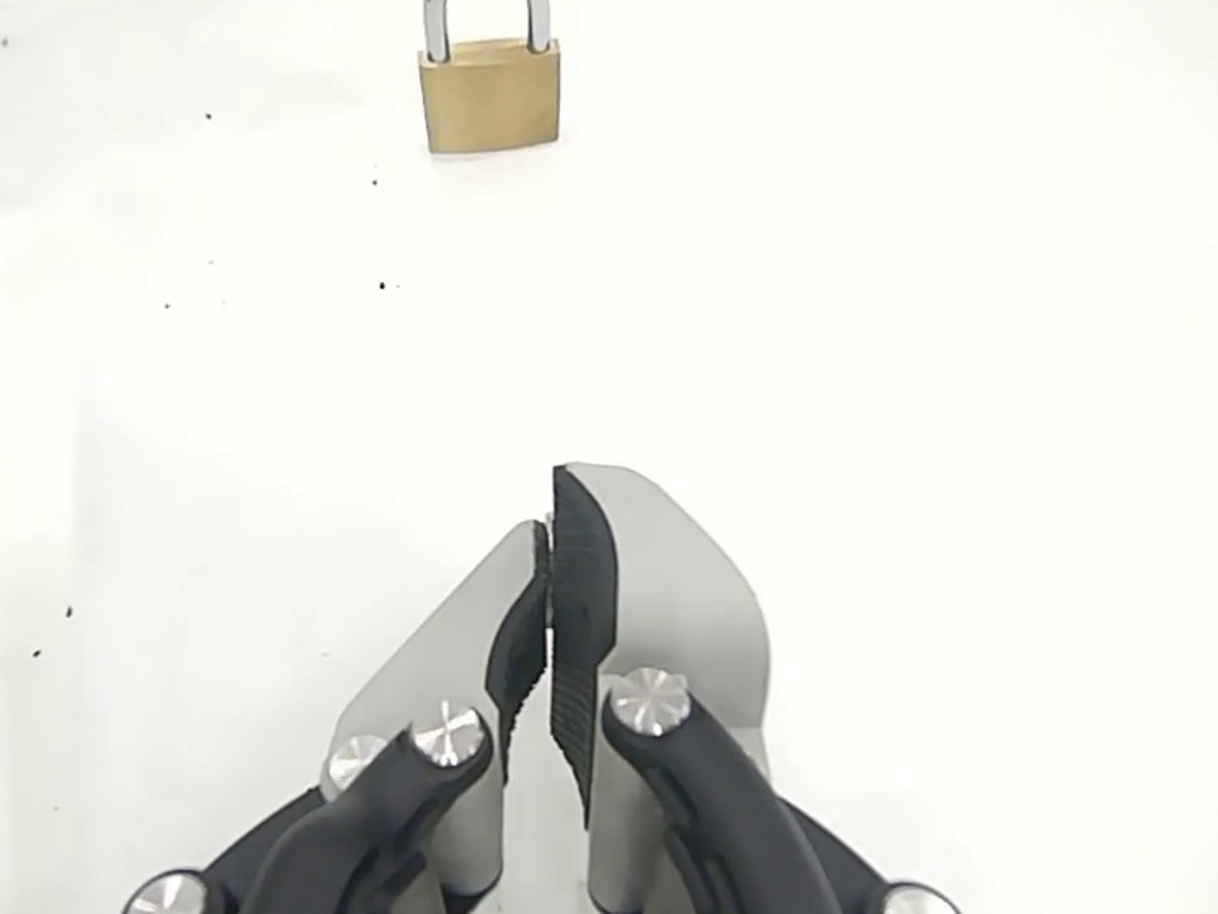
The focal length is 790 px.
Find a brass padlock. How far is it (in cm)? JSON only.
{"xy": [482, 92], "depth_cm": 24.3}
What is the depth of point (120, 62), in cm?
28.9
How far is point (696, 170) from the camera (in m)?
0.256
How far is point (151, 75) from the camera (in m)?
0.284
